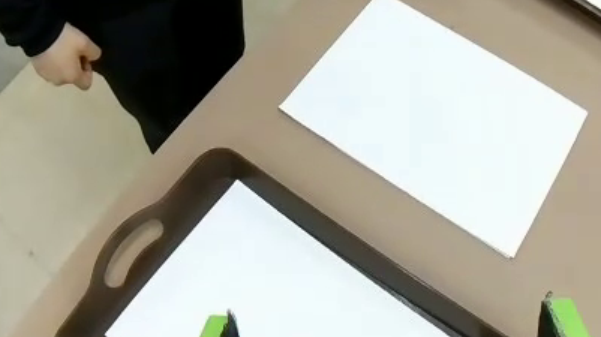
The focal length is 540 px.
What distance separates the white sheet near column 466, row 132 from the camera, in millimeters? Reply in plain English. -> The white sheet near column 466, row 132 is at a depth of 595 millimeters.
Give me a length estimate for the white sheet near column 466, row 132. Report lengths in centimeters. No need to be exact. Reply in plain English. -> Tip to tip, the white sheet near column 466, row 132 measures about 30 centimeters.
